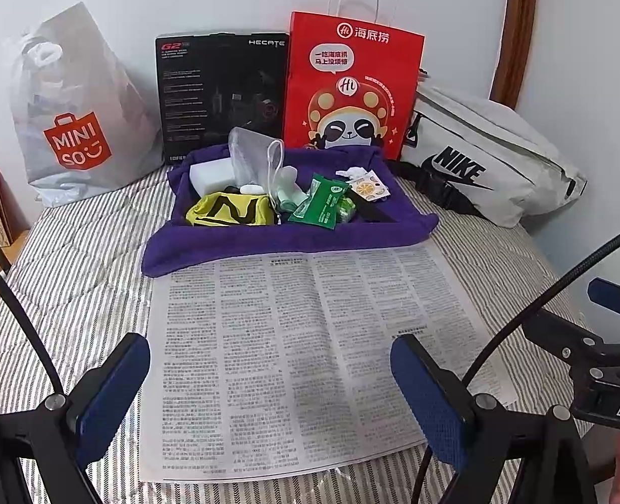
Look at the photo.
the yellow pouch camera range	0.385 m.
